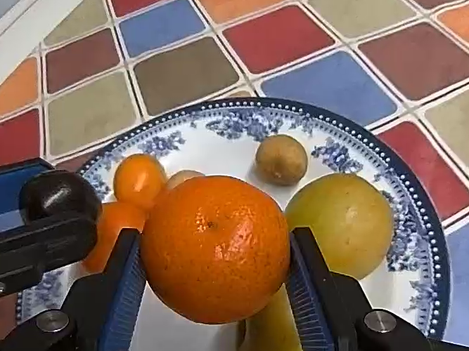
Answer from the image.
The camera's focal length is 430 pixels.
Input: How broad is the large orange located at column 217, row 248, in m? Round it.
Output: 0.04
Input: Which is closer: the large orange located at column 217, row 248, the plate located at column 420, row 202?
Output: large orange
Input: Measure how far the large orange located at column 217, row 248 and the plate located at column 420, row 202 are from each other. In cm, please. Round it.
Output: 13
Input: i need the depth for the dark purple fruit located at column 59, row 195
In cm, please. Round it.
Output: 14
